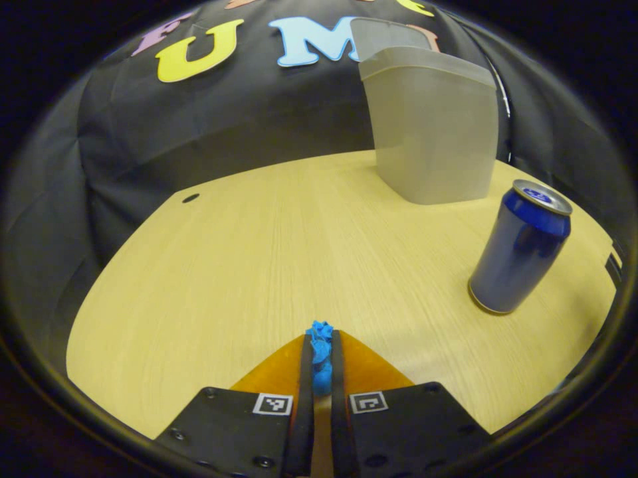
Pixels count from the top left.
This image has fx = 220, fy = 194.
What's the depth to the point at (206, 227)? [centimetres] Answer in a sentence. The point at (206, 227) is at a depth of 36.0 cm.
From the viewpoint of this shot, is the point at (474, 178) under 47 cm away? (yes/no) yes
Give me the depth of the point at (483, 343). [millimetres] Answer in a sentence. The z-distance from the camera to the point at (483, 343) is 118 mm.
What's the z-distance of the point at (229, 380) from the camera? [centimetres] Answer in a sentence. The z-distance from the camera to the point at (229, 380) is 12.6 cm.
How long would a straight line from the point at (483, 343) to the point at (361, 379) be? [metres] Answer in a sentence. Measured point to point, the point at (483, 343) and the point at (361, 379) are 0.130 m apart.
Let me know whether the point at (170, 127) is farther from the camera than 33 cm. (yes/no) yes
